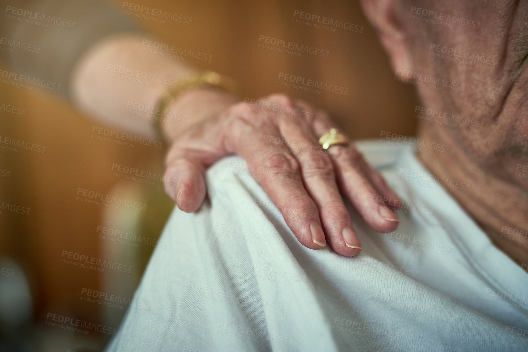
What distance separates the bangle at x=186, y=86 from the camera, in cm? The bangle at x=186, y=86 sits about 30.2 cm away.
